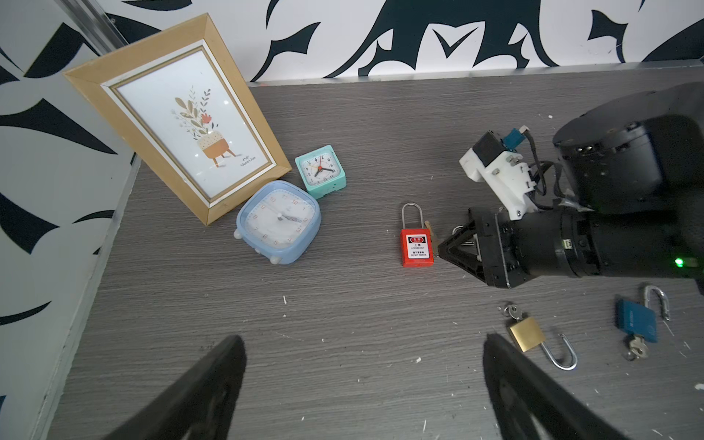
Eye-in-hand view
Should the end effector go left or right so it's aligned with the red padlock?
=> right
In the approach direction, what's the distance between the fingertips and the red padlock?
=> 20.6 centimeters
